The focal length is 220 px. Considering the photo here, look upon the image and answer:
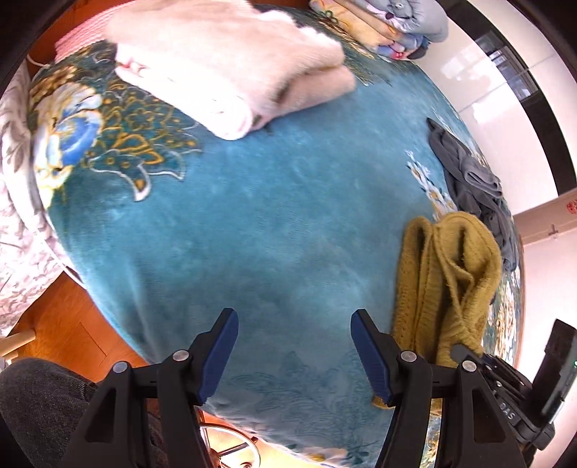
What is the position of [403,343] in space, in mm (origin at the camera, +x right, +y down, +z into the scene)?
(145, 118, 242)

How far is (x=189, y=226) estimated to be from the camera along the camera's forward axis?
19.7cm

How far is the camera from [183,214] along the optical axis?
19.7 centimetres

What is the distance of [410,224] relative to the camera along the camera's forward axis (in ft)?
1.046

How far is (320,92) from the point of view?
201mm

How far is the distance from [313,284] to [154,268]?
161mm

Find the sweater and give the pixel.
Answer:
(443,284)

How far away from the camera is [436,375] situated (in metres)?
0.064

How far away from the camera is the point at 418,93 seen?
0.639 meters

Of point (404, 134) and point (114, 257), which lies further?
point (404, 134)

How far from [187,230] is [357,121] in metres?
0.356

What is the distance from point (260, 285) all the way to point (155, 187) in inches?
5.85

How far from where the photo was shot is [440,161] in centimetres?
47.8

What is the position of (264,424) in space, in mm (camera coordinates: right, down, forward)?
(-27, 176, 176)

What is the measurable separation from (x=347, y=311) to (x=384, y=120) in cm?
42.7

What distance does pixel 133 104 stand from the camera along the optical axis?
19.0cm

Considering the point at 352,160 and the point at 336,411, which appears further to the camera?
the point at 352,160

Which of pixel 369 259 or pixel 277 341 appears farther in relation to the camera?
pixel 369 259
